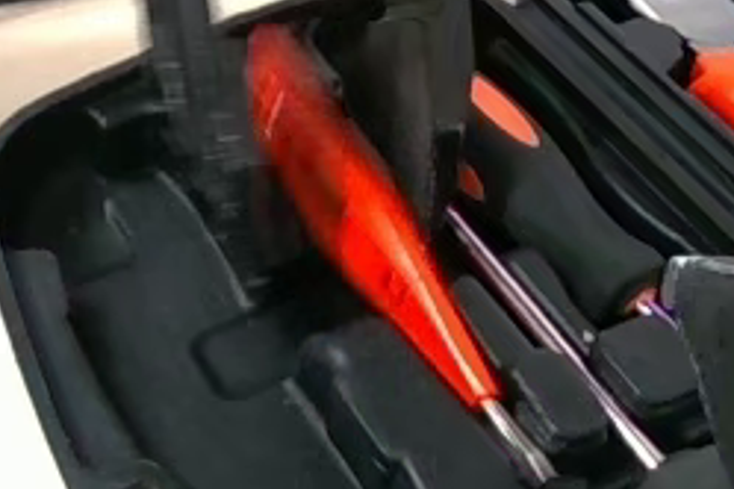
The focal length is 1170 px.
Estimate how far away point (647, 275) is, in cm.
23.7
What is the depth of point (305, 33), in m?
0.296
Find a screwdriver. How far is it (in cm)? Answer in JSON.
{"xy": [343, 192], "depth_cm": 25.0}
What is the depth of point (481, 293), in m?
0.242
